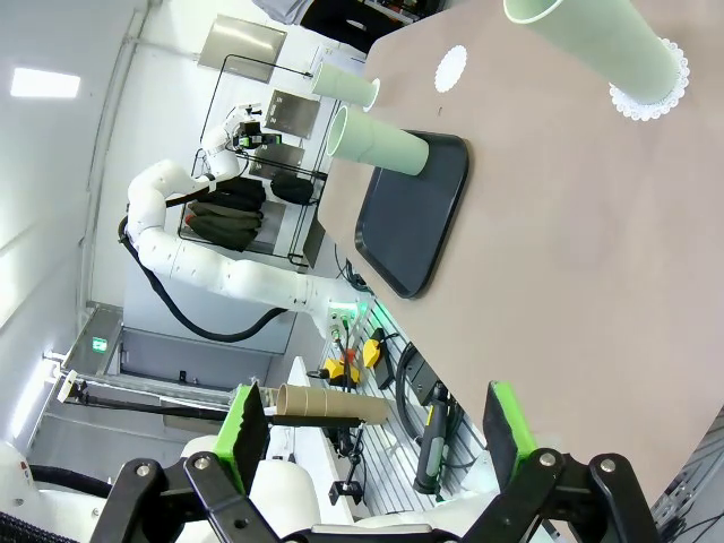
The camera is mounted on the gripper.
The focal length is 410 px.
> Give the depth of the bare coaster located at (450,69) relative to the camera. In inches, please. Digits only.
25.5
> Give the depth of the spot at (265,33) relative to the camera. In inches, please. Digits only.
146.9
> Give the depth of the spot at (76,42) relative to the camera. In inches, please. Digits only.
90.3
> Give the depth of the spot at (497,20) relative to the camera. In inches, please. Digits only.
20.9
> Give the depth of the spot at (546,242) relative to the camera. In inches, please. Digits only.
15.9
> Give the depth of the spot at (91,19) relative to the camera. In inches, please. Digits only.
92.4
